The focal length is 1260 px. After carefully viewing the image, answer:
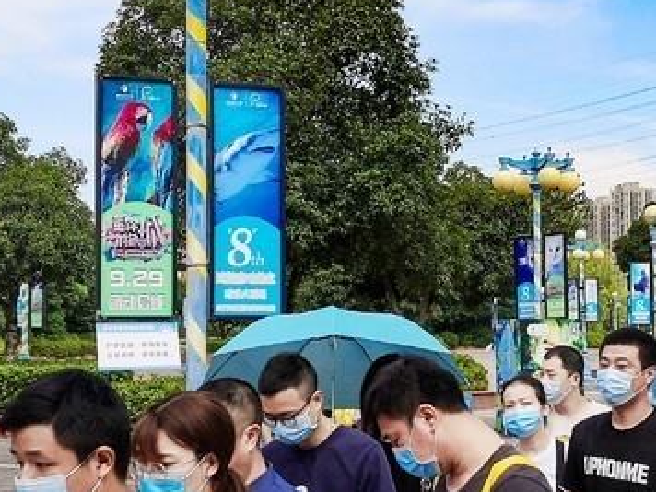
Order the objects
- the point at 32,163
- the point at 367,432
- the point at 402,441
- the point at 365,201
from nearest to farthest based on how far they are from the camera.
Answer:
the point at 402,441
the point at 367,432
the point at 365,201
the point at 32,163

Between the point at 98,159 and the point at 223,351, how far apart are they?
1.91 m

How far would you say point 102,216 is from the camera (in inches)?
323

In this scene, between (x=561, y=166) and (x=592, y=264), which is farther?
(x=592, y=264)

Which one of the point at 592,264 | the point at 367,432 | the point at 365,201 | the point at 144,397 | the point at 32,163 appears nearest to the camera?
the point at 367,432

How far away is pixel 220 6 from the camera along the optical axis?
2735 cm

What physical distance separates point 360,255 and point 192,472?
25.0 m

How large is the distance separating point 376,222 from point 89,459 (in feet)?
81.6

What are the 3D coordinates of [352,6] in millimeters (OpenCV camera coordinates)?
(536, -5073, 27217)

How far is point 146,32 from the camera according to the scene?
29.4m

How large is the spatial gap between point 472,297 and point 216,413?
57.8 metres

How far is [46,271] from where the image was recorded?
33882 mm

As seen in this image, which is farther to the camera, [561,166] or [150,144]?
[561,166]

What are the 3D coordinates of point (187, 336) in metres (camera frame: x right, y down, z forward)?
(-0.82, 0.53, 7.38)

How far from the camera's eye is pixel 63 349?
43145mm

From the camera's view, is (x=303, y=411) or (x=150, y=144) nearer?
(x=303, y=411)

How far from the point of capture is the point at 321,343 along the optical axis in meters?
7.18

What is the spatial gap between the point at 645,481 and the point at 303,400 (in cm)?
119

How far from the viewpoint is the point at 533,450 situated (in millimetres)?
5192

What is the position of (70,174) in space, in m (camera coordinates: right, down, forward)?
(-12.49, -3.46, 62.21)

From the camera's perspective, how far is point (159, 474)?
3.00 meters

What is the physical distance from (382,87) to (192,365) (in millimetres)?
21005

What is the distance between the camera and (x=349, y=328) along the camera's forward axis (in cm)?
692
